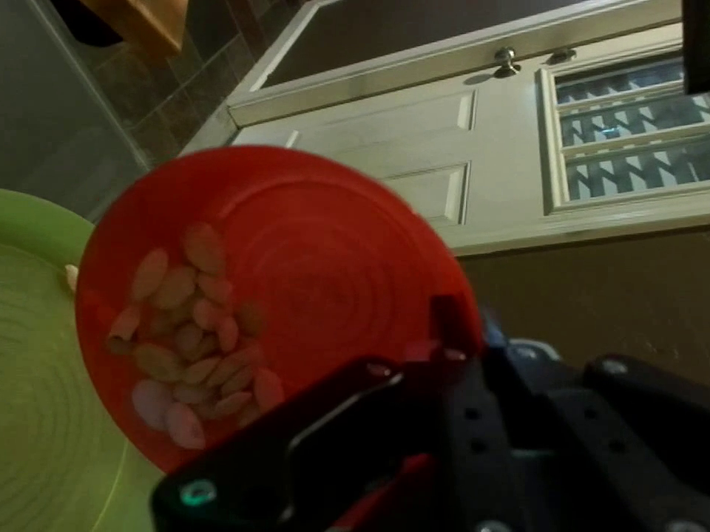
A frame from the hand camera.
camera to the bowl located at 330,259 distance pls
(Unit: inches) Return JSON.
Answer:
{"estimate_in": 7.0}
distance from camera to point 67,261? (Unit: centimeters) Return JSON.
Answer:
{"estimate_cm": 24.8}
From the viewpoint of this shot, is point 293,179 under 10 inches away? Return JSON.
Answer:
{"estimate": true}
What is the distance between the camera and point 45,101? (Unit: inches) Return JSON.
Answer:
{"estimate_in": 10.3}
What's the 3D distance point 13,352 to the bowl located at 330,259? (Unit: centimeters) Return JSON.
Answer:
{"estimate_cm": 14.8}
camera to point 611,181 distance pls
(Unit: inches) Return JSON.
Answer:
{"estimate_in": 40.6}
